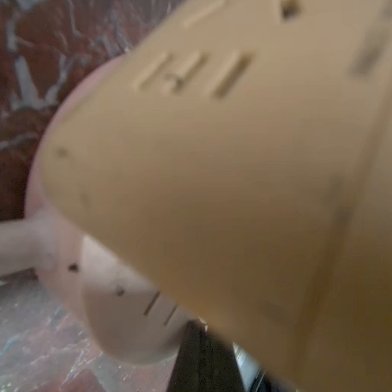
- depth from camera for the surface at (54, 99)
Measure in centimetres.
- The surface at (54, 99) sits about 6.7cm away.
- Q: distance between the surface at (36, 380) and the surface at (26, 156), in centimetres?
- roughly 8.0cm
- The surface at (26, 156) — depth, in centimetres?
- Somewhere near 6.7cm.
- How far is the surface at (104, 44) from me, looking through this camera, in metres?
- The surface at (104, 44) sits about 0.072m away.
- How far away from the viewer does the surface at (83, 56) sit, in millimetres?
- Depth: 69mm.
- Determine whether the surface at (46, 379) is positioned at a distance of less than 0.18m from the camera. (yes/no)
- Yes.
